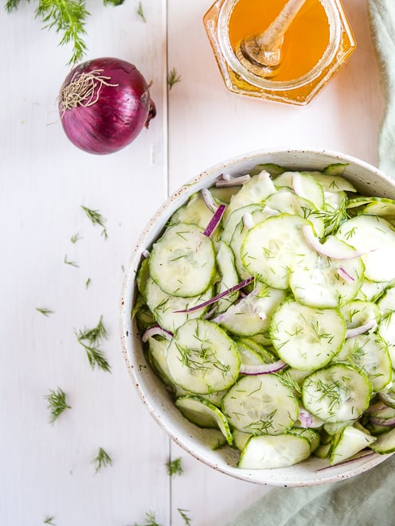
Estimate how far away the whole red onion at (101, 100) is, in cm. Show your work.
Endpoints: (58, 107), (155, 107)
Real span ~ 5.7 cm
Span in pixels = 155 - 58 = 97 px
Focal length ~ 1140 px
Distance = focal length * real span / span in pixels = 1140 * 5.7 / 97 = 67.0 cm
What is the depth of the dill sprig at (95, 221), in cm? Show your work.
Endpoints: (82, 205), (107, 238)
Real span ~ 2.6 cm
Span in pixels = sqrt((107 - 82)**2 + (238 - 205)**2) = 41 px
Distance = focal length * real span / span in pixels = 1140 * 2.6 / 41 = 72.3 cm
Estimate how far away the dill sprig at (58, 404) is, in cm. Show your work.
Endpoints: (53, 390), (53, 423)
Real span ~ 2.1 cm
Span in pixels = 423 - 390 = 33 px
Distance = focal length * real span / span in pixels = 1140 * 2.1 / 33 = 72.5 cm
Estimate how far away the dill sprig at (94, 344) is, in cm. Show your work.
Endpoints: (94, 326), (109, 372)
Real span ~ 3.0 cm
Span in pixels = sqrt((109 - 94)**2 + (372 - 326)**2) = 48 px
Distance = focal length * real span / span in pixels = 1140 * 3.0 / 48 = 71.2 cm
